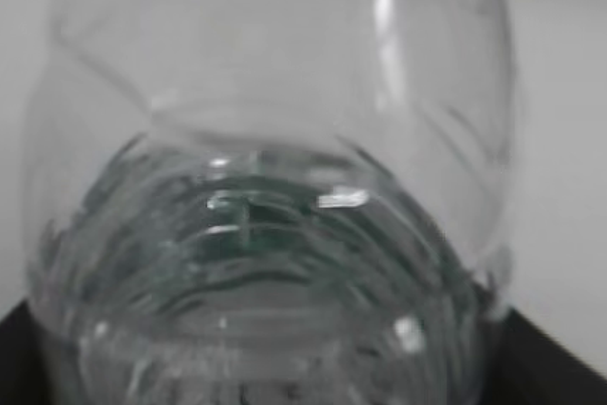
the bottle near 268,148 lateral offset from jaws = Right by 0.7 centimetres.
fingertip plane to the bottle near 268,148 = 15.2 centimetres.
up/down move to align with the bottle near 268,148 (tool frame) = Down by 3.9 centimetres.
